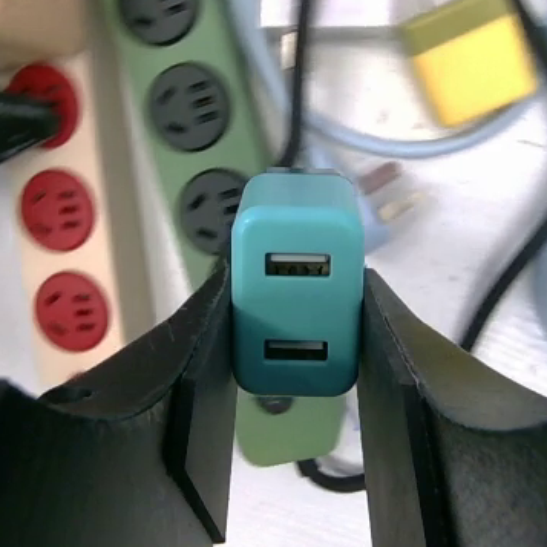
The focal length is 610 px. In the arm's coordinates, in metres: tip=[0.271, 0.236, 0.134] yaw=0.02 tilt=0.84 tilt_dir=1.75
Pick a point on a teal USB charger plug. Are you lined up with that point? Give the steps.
Teal USB charger plug: pixel (296, 238)
Where the gripper would land if lowered vertically: (341, 242)
Error right in the image ~ 0.004 m
Error up in the image ~ 0.014 m
Image right, in the arm's axes = (cos(yaw), sin(yaw)) = (cos(0.02), sin(0.02)) = (1.000, 0.020)
Image up, in the arm's axes = (-sin(yaw), cos(yaw)) = (-0.020, 1.000)
Move = error right * image right + error up * image up = 0.004 * (1.000, 0.020) + 0.014 * (-0.020, 1.000) = (0.004, 0.014) m
Target = tip + move = (0.271, 0.236) + (0.004, 0.014) = (0.275, 0.250) m
Distance to move = sqrt(0.004**2 + 0.014**2) = 0.015 m
Lined up (within 0.02 m)? 0.015 < 0.02, so yes
